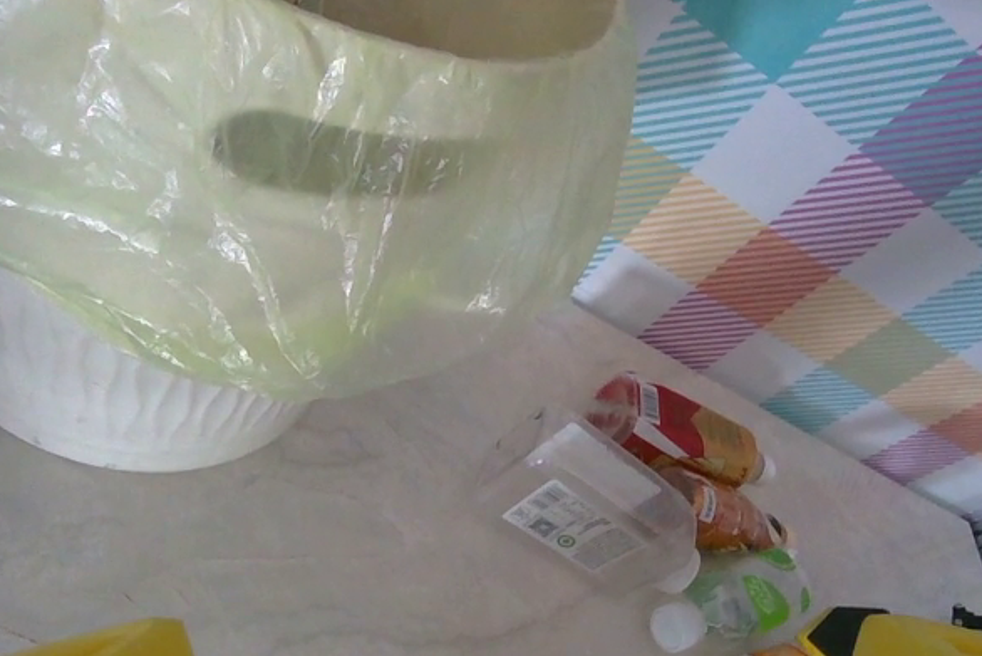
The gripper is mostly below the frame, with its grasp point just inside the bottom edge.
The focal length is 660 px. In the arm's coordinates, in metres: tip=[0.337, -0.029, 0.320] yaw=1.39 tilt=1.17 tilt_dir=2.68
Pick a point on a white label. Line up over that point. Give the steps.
White label: pixel (557, 517)
Where the gripper would land: below the picture
Error right in the picture ≈ 0.184 m
Error up in the picture ≈ 0.171 m
Picture right, in the arm's axes = (cos(yaw), sin(yaw)) = (cos(1.39), sin(1.39)) = (0.180, 0.984)
Picture up, in the arm's axes = (-sin(yaw), cos(yaw)) = (-0.984, 0.180)
Move = error right · picture right + error up · picture up = 0.184 · (0.180, 0.984) + 0.171 · (-0.984, 0.180) = (-0.135, 0.212) m
Goal = tip + move = (0.337, -0.029) + (-0.135, 0.212) = (0.202, 0.183) m
Distance to move = √((-0.135)² + 0.212²) = 0.251 m
Lined up already (within 0.02 m)? 0.251 ≥ 0.02, so no
